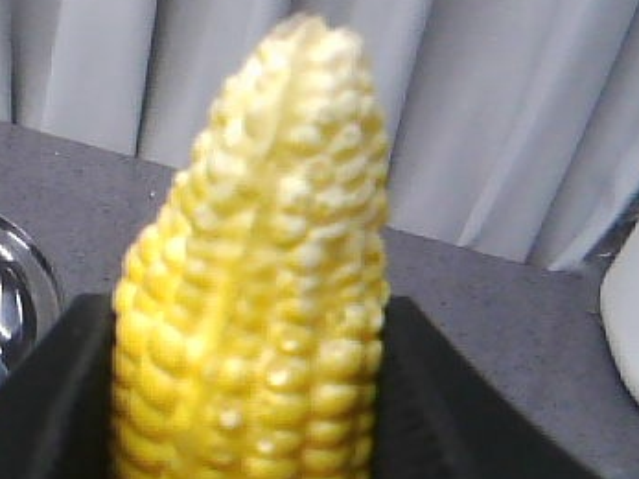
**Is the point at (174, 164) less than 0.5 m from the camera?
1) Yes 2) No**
2)

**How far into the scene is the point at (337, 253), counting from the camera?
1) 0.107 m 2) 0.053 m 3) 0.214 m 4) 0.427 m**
1)

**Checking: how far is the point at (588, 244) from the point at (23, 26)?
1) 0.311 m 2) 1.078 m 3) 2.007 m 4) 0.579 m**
4)

